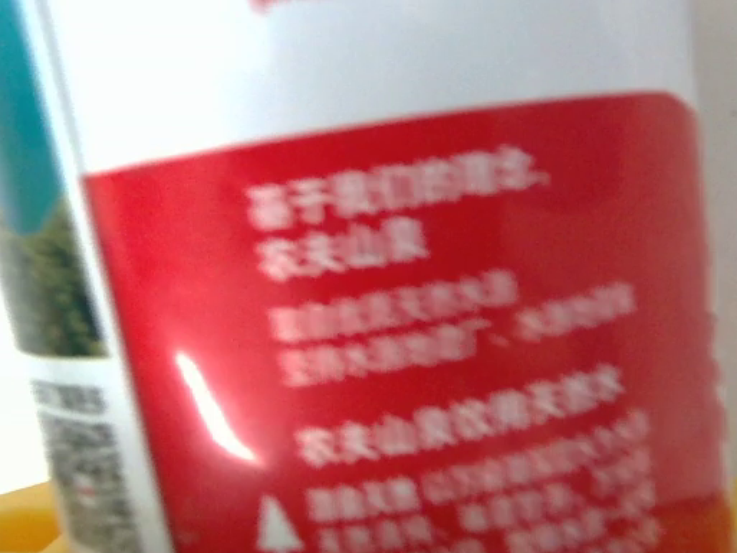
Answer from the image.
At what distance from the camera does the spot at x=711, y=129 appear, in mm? 80 mm.
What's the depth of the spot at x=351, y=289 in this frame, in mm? 44 mm.
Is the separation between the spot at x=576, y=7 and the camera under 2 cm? Nope.
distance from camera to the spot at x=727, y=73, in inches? 3.1 in.
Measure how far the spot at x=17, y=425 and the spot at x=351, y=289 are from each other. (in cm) 9.0 cm.
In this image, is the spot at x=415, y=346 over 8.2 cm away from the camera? Nope.
